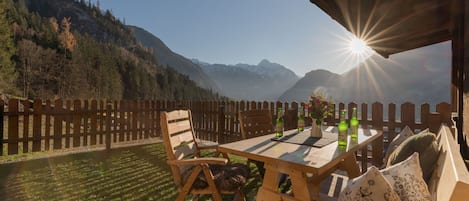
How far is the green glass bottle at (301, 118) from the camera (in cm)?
298.5
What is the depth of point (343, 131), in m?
2.100
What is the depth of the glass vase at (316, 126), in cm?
253.7
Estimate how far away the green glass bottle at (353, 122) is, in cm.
236.5
